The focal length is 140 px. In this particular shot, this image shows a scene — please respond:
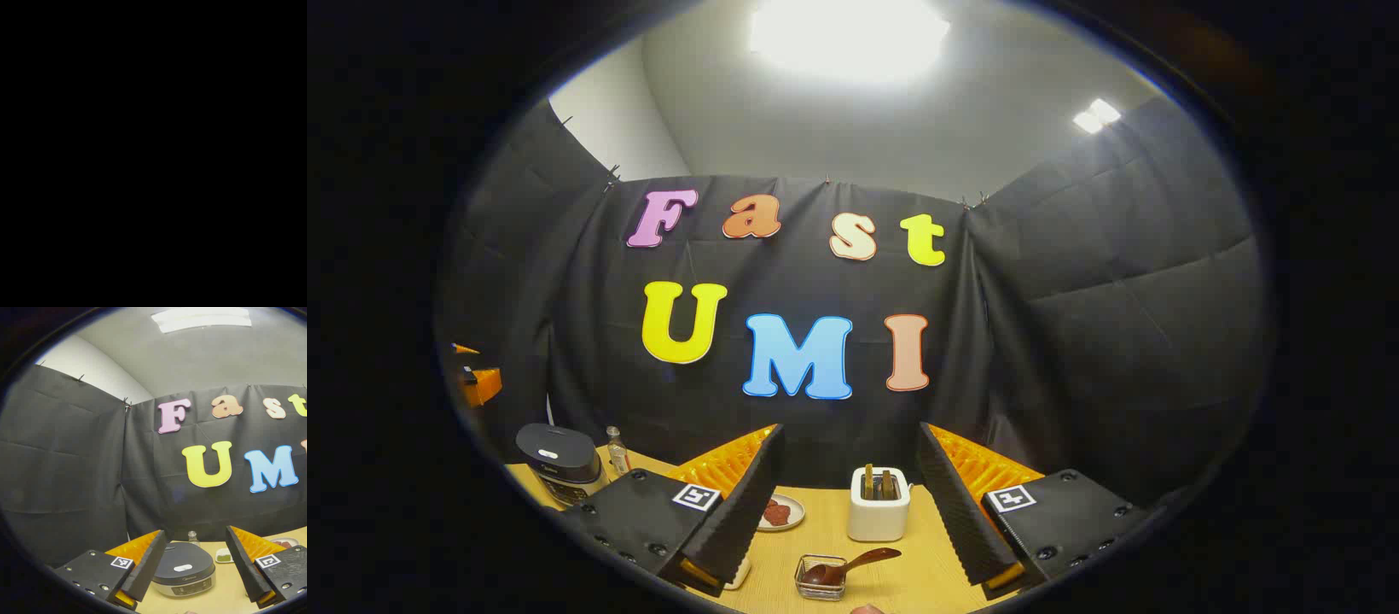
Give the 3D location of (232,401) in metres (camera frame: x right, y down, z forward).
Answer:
(0.609, -0.572, 0.879)

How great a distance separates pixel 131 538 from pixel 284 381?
393.9cm

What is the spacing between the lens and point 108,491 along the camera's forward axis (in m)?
1.021

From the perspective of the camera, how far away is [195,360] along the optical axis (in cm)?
187.9

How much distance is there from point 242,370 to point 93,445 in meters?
2.929

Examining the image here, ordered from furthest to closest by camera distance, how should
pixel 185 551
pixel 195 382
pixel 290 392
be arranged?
pixel 195 382 → pixel 290 392 → pixel 185 551

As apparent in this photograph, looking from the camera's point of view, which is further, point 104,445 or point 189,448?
point 104,445

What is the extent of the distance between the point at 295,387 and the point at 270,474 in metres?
1.149

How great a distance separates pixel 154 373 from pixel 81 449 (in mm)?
2643

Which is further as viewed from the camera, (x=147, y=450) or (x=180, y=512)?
(x=147, y=450)

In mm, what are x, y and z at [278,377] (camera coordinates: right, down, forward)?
(2320, -2057, 1376)

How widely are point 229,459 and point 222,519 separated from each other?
455 millimetres

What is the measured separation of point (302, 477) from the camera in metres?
0.477

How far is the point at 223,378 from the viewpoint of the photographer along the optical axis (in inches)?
84.67

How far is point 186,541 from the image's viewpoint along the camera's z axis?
78.0 cm

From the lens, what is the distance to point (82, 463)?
0.905 m

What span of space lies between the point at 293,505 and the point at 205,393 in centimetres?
127.9

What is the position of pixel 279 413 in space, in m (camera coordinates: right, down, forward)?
(0.934, -0.440, 0.658)

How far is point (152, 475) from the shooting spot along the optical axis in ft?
3.337

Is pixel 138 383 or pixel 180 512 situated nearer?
pixel 180 512

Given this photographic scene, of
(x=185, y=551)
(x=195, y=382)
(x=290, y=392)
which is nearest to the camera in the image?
(x=185, y=551)

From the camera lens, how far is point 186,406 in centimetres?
107.0

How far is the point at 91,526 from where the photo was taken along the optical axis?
776mm
